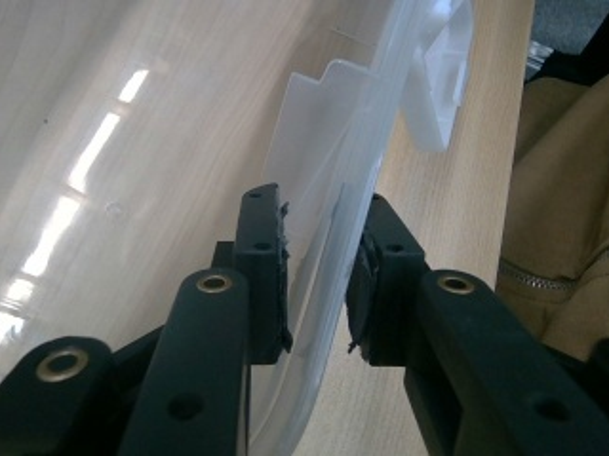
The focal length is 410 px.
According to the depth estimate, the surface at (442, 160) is 212 millimetres from the camera.
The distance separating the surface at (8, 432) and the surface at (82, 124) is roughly 161 millimetres.
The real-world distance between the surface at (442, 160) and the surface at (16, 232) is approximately 195 millimetres.
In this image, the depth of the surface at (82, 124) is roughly 176 millimetres.
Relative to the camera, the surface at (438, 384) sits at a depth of 74 millimetres.
